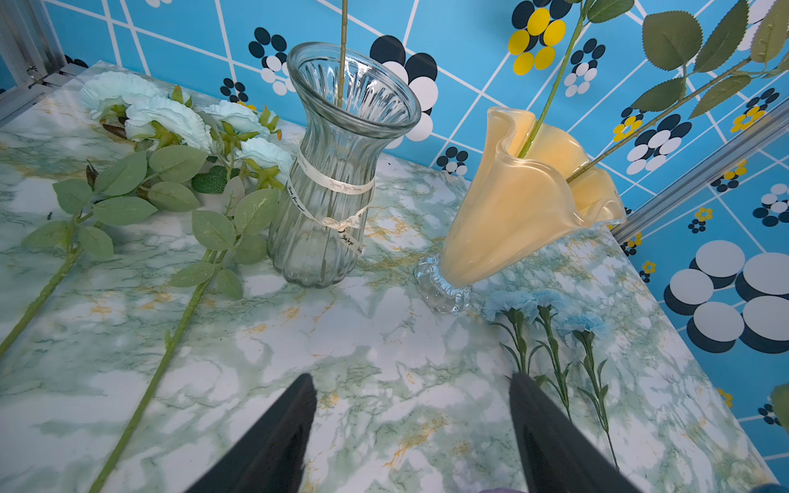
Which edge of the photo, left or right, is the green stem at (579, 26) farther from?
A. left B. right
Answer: A
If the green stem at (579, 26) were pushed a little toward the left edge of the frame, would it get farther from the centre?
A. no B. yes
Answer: A
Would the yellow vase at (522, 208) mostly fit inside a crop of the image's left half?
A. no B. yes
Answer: A
